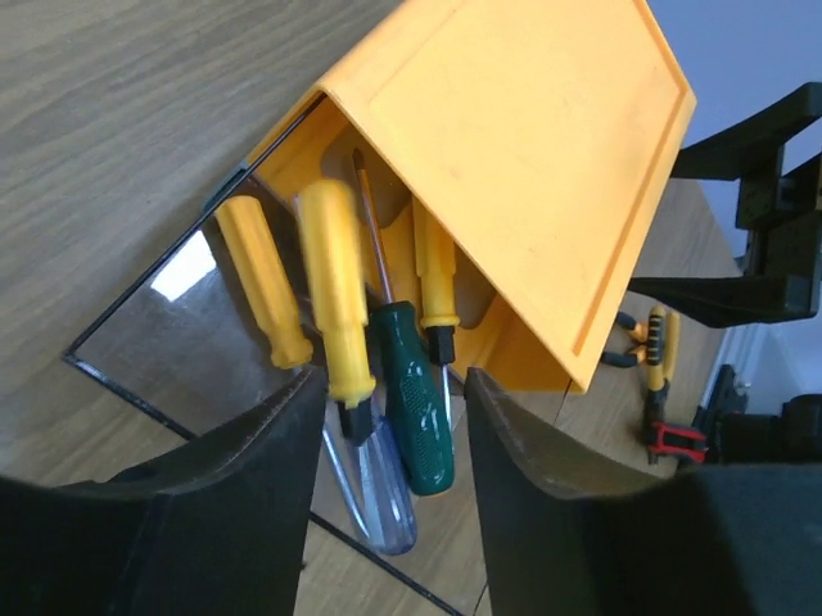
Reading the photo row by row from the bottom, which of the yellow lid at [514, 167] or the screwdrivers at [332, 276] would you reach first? the screwdrivers
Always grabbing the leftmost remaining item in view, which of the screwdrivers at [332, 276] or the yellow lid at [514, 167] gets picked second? the yellow lid
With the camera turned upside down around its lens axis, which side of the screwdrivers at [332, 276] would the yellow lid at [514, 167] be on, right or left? left
